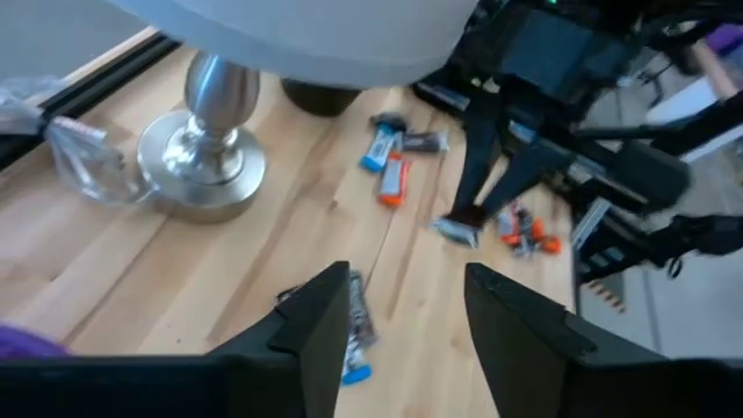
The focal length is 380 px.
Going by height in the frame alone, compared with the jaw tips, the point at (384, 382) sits lower.
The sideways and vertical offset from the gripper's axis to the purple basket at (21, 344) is 20 centimeters left and 8 centimeters down.
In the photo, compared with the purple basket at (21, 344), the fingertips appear higher.
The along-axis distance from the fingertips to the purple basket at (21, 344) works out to 7 centimeters.
